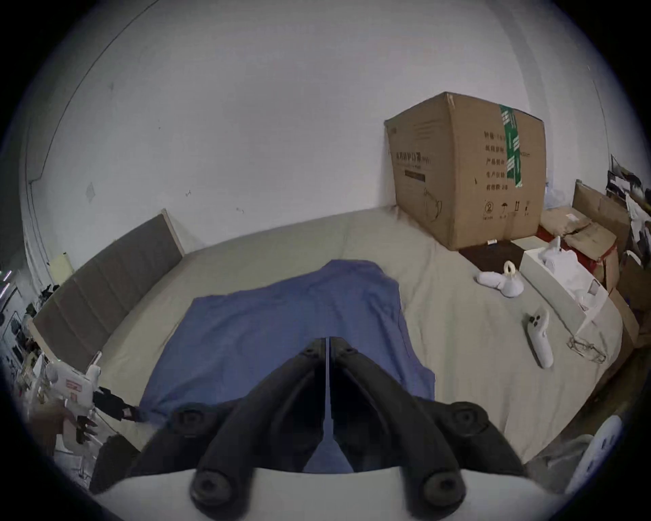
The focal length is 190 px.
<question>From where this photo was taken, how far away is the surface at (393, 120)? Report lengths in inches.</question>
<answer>29.4</answer>
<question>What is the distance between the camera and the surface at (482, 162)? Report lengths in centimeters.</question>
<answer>39.8</answer>
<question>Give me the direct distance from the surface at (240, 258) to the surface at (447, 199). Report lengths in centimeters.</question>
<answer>87.3</answer>
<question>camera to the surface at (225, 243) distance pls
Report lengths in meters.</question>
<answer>1.126</answer>
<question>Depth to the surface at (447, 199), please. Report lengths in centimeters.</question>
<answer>51.4</answer>
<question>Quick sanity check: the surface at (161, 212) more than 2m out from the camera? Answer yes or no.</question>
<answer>no</answer>
